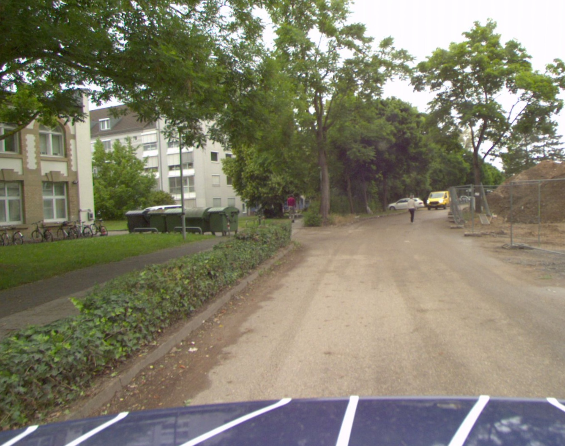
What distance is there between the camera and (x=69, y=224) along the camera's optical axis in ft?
80.5

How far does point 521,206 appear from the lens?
2074 centimetres

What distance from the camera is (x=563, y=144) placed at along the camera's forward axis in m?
65.1

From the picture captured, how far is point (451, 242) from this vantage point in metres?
13.3

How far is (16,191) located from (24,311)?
19416 millimetres

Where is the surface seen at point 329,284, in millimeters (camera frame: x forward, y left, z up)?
(7876, -1041, -1256)

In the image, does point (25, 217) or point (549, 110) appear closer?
point (549, 110)

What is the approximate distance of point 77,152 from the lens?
24815 mm

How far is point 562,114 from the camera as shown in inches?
639

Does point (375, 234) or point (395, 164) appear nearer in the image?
point (375, 234)

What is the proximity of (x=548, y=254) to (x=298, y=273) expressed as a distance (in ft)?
23.8

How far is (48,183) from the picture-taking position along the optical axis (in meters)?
24.0

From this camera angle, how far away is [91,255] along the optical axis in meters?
13.6

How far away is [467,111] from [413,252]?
12382 millimetres

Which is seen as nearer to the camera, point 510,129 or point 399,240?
point 399,240

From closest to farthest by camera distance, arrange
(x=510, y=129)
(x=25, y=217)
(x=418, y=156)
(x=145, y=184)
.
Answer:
1. (x=510, y=129)
2. (x=25, y=217)
3. (x=418, y=156)
4. (x=145, y=184)

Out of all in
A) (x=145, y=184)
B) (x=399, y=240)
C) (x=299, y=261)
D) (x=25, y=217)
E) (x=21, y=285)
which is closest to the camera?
(x=21, y=285)

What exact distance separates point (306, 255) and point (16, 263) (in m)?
8.28

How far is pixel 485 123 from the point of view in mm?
20926

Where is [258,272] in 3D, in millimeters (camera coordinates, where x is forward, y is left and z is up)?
(8854, 424, -1088)

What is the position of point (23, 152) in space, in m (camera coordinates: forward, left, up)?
(22.83, 13.03, 3.74)

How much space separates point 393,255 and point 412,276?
128 inches

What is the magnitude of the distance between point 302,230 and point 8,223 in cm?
1480
